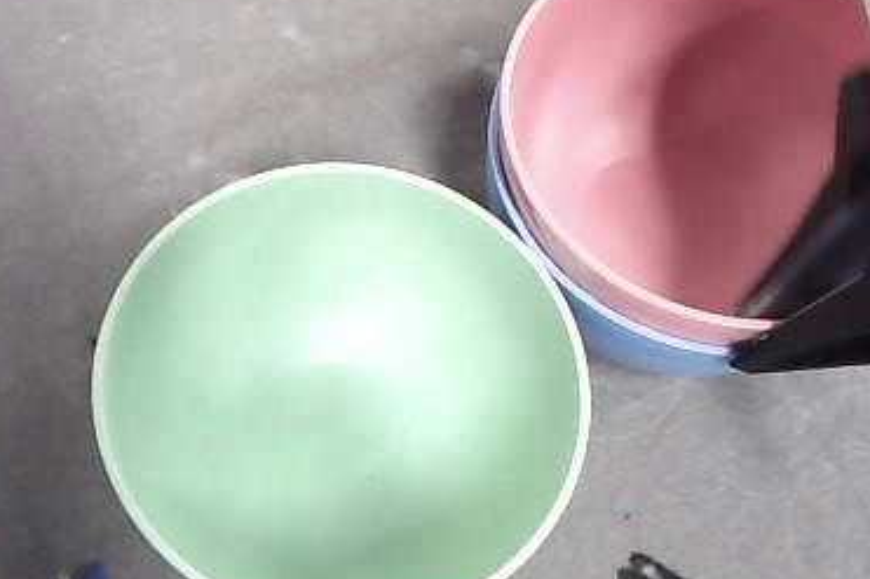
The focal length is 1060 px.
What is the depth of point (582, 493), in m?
0.395
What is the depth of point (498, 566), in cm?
30.8
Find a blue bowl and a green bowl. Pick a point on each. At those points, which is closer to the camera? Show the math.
Blue bowl: pixel (631, 343), depth ≈ 35.2 cm
Green bowl: pixel (343, 411), depth ≈ 39.2 cm
Depths: 35.2 < 39.2
Closer to the camera: blue bowl
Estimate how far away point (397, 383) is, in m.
0.392
